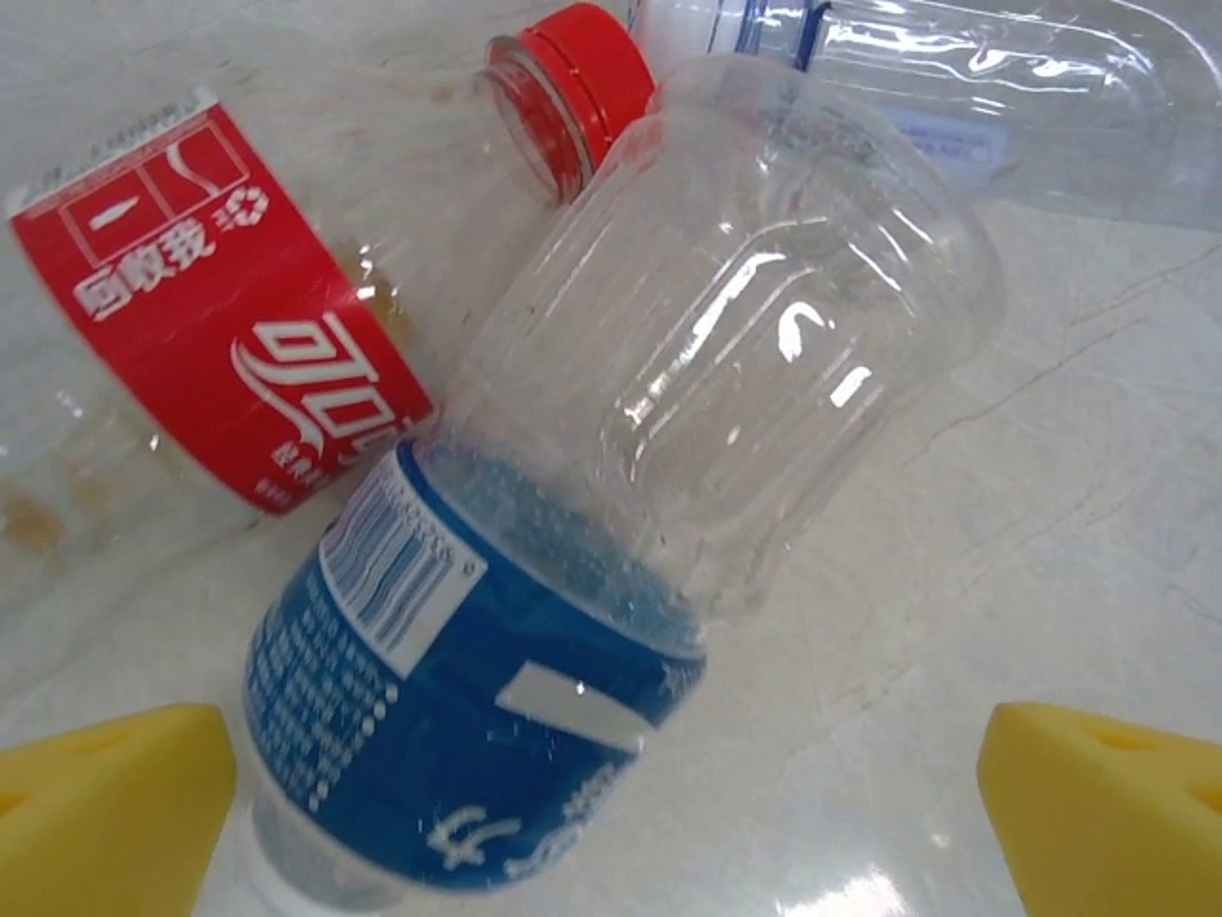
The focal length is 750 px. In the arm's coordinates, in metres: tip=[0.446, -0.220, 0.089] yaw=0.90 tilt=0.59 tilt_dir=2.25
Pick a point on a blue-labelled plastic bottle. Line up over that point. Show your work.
Blue-labelled plastic bottle: at (478, 650)
Going straight down, the gripper lands at: (598, 732)
Gap right in the image ≈ -0.015 m
Gap up in the image ≈ 0.011 m
Image right, in the arm's axes = (cos(yaw), sin(yaw)) = (cos(0.90), sin(0.90)) = (0.622, 0.783)
Image up, in the arm's axes = (-sin(yaw), cos(yaw)) = (-0.783, 0.622)
Move = gap right × image right + gap up × image up = -0.015 × (0.622, 0.783) + 0.011 × (-0.783, 0.622) = (-0.018, -0.005) m
New position = tip + move = (0.446, -0.220) + (-0.018, -0.005) = (0.428, -0.225) m
Distance to move = √((-0.018)² + (-0.005)²) = 0.019 m
Already lined up (within 0.02 m)? 0.019 < 0.02, so yes
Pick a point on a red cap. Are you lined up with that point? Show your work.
Red cap: at (573, 67)
Going straight down, the gripper lands at: (598, 732)
Gap right in the image ≈ -0.001 m
Gap up in the image ≈ 0.103 m
Image right, in the arm's axes = (cos(yaw), sin(yaw)) = (cos(0.90), sin(0.90)) = (0.622, 0.783)
Image up, in the arm's axes = (-sin(yaw), cos(yaw)) = (-0.783, 0.622)
Move = gap right × image right + gap up × image up = -0.001 × (0.622, 0.783) + 0.103 × (-0.783, 0.622) = (-0.081, 0.063) m
New position = tip + move = (0.446, -0.220) + (-0.081, 0.063) = (0.365, -0.157) m
Distance to move = √((-0.081)² + 0.063²) = 0.103 m
Lined up (within 0.02 m)? 0.103 ≥ 0.02, so no
